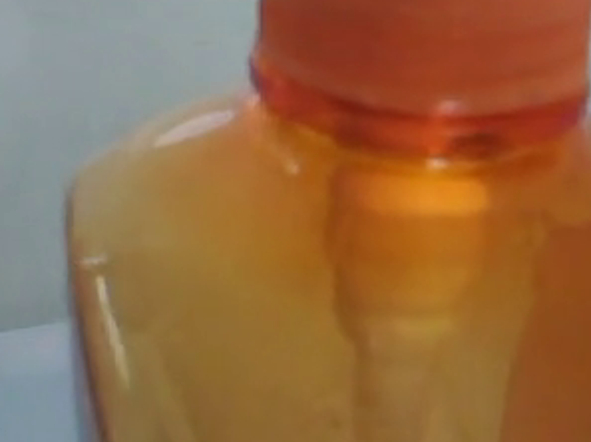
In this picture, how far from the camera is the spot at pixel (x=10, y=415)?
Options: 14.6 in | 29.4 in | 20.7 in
14.6 in
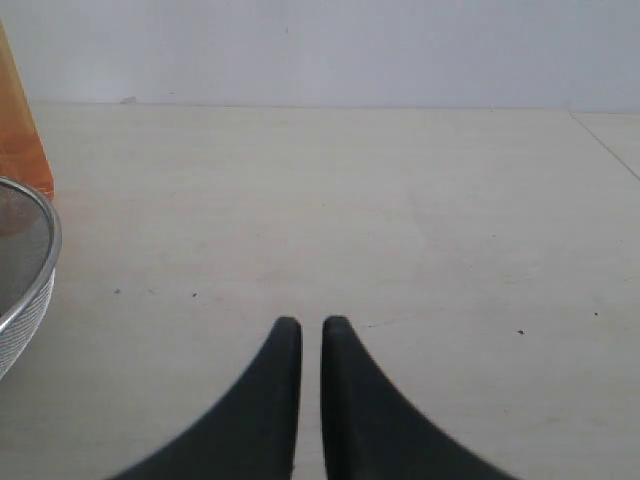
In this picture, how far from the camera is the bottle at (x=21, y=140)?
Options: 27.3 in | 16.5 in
16.5 in
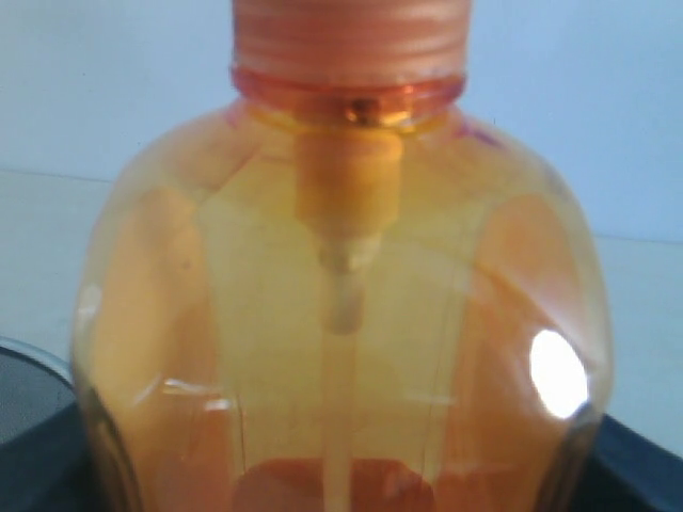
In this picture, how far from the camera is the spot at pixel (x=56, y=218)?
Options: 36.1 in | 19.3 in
19.3 in
